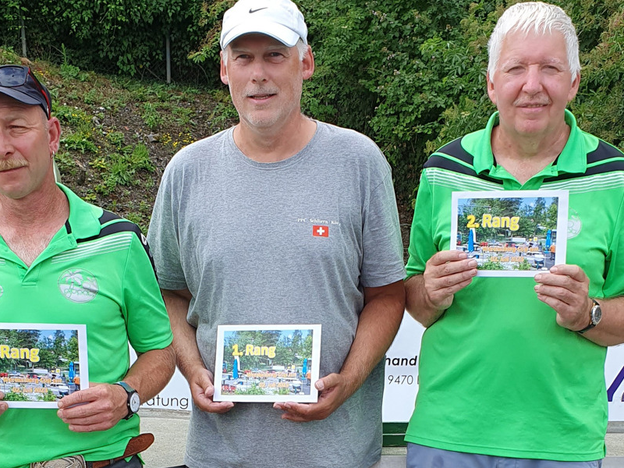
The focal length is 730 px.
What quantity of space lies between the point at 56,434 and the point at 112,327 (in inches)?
15.3

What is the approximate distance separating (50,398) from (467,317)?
1428 millimetres

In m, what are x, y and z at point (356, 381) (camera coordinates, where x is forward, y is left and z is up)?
(2.64, -0.16, -0.53)

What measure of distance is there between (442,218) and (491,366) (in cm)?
54

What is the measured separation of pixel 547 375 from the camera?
2.46 metres

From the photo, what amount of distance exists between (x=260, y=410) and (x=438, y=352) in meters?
0.67

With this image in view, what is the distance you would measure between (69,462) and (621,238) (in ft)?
6.47

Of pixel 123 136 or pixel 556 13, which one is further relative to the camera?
pixel 123 136

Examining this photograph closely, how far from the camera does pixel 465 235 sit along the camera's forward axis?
8.23 ft

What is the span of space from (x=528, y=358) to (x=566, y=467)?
0.38m

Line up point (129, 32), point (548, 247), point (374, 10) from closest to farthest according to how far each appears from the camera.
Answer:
1. point (548, 247)
2. point (374, 10)
3. point (129, 32)

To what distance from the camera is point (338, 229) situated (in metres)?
2.62

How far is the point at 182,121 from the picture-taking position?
601 inches

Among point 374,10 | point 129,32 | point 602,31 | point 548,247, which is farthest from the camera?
point 129,32

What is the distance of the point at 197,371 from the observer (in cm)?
271

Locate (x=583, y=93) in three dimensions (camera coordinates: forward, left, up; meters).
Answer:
(8.84, -3.27, 1.69)

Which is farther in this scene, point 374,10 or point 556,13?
point 374,10

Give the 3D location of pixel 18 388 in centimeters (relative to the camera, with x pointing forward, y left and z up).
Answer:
(237, 95, -50)

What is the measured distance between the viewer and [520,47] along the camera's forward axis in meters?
2.43

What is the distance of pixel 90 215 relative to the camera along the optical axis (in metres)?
2.55

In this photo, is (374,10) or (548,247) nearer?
(548,247)

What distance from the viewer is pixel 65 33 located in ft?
55.7

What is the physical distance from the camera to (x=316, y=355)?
2.56 m
